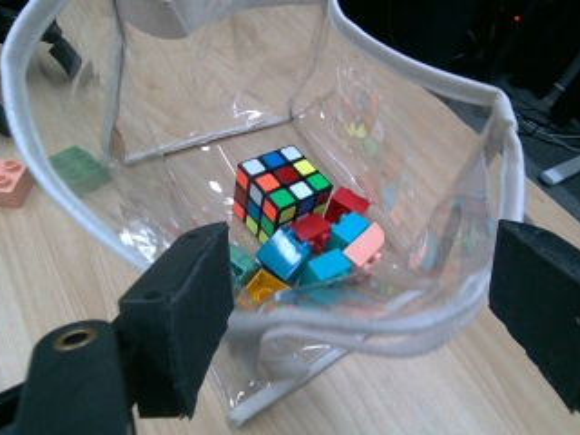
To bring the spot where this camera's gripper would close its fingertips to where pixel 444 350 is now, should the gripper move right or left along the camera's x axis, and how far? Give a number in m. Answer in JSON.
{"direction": "right", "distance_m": 0.105}

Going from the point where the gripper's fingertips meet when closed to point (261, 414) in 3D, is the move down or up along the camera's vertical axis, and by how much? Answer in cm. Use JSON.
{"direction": "down", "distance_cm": 12.2}

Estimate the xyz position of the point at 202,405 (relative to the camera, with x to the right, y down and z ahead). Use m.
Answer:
(-0.056, 0.120, 0.258)

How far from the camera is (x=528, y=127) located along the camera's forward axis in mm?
1754

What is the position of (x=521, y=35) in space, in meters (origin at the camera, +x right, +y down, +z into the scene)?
(0.857, -0.678, 1.381)

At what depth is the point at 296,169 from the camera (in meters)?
0.32

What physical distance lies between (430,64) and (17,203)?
168.6 cm

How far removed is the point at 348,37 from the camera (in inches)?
8.15

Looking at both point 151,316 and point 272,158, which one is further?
point 272,158

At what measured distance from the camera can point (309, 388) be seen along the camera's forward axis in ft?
0.90

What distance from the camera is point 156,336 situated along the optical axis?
6.6cm

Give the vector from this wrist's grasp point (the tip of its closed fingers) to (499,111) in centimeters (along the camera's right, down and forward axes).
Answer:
(7.5, -5.5, 5.8)

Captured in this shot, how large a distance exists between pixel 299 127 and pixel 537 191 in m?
0.30

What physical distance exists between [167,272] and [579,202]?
1855 millimetres

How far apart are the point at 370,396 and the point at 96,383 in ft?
0.85

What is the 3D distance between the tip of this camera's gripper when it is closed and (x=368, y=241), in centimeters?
21.6

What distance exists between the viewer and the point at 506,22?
1692mm

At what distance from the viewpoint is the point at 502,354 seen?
0.31 metres

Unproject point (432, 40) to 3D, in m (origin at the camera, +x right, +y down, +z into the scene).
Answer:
(0.589, -0.732, 1.578)

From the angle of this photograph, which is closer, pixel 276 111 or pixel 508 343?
pixel 508 343

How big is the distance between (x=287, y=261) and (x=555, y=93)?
2227 millimetres

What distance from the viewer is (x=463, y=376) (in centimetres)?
29.5

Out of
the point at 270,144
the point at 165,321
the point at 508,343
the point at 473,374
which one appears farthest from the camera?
the point at 270,144

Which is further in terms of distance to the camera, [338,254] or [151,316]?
[338,254]

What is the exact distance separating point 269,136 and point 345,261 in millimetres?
183

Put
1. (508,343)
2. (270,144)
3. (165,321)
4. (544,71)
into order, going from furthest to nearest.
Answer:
(544,71) > (270,144) > (508,343) > (165,321)

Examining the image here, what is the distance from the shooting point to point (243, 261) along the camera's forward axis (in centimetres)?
29.4
